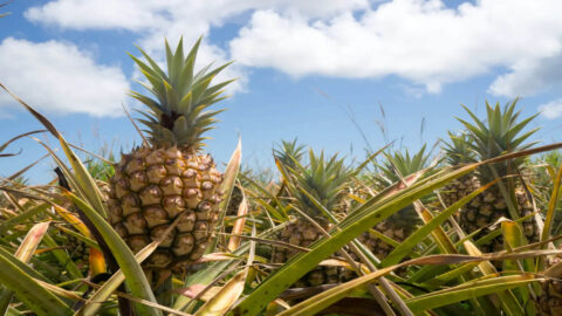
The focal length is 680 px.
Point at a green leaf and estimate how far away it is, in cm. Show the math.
Pixel: (470, 292)
Edge pixels: (408, 306), (542, 279)
Size in the image = sqrt((542 - 408)**2 + (306 - 279)**2) = 137 px
Actual size ~ 13.9 cm
Distance from the camera = focal length * actual size / size in the image = 680 * 13.9 / 137 = 69.0 cm
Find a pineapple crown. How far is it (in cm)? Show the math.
Pixel: (179, 98)
Edge pixels: (179, 40), (179, 146)
Size in the image = 146 - 40 = 106 px
Actual size ~ 13.3 cm
Distance from the camera = focal length * actual size / size in the image = 680 * 13.3 / 106 = 85.3 cm
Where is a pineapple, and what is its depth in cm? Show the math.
Pixel: (171, 165)
Edge pixels: (157, 280), (180, 41)
Size in the image = sqrt((180 - 157)**2 + (280 - 41)**2) = 240 px
Actual size ~ 27.7 cm
Distance from the camera = focal length * actual size / size in the image = 680 * 27.7 / 240 = 78.5 cm
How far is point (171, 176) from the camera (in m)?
0.78
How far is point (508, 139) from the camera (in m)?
1.13
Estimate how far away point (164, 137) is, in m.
0.84
